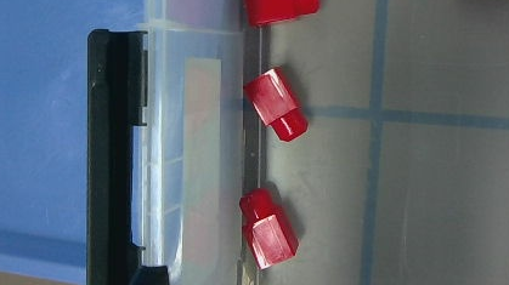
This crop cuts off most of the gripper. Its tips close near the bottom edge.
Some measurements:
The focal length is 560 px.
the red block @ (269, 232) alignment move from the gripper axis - left 3.5 centimetres / down 9.7 centimetres
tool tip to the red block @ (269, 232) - 28.9 centimetres
